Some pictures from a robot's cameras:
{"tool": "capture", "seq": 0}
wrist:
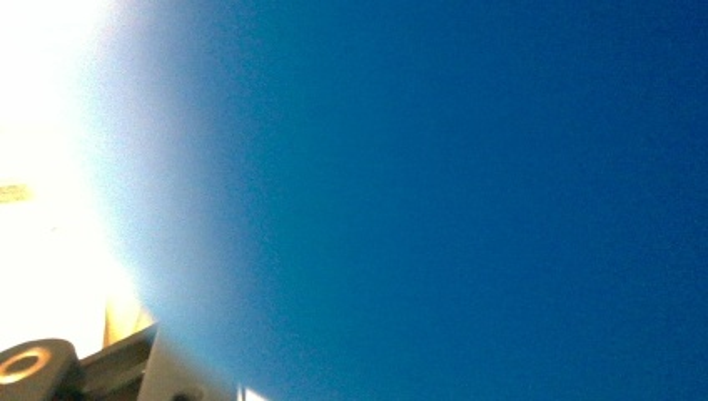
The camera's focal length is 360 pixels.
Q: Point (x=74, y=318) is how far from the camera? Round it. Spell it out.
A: Fourteen inches.
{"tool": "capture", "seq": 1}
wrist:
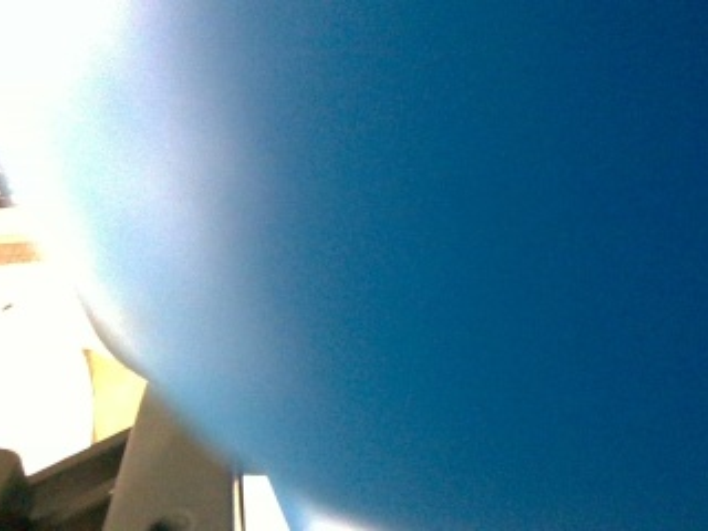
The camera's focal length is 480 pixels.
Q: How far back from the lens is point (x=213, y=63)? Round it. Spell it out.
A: Two inches.
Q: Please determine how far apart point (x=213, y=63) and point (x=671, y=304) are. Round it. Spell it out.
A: Two inches.
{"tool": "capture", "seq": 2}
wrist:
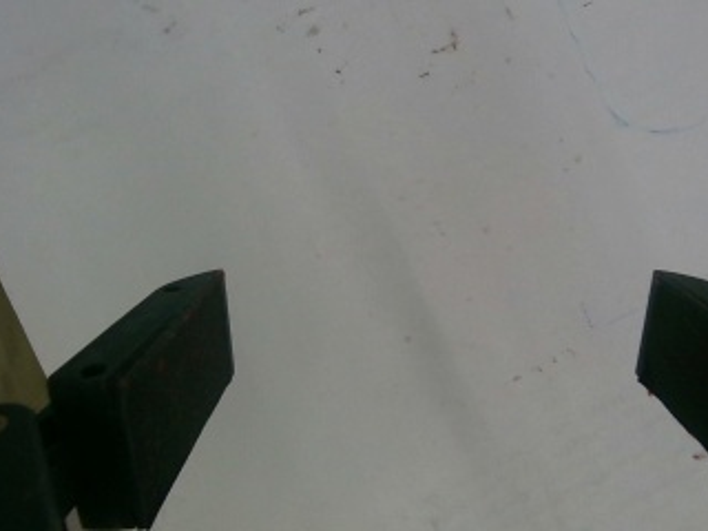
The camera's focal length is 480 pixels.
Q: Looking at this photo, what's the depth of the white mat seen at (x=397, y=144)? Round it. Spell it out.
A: Nine inches.
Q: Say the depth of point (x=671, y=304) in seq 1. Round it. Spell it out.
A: Two inches.
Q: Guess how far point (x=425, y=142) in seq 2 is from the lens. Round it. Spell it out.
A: Nine inches.
